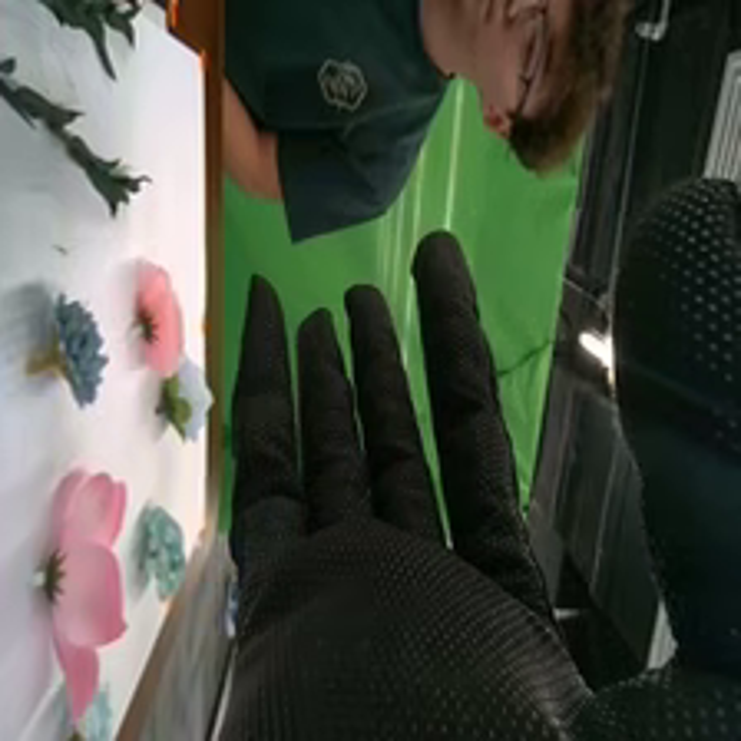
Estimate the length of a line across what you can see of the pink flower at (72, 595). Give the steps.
Real size ~ 3.9 cm
Edges: (47, 595), (120, 595)
Size in the image = 120 - 47 = 73 px
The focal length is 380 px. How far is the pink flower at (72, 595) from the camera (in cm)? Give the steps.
Distance = focal length * real size / size in the image = 380 * 3.9 / 73 = 20.3 cm
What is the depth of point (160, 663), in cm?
34.1
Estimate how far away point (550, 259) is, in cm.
129.6
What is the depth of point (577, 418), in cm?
214.6
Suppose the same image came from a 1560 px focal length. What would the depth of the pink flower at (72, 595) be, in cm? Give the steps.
Distance = focal length * real size / size in the image = 1560 * 3.9 / 73 = 83.3 cm
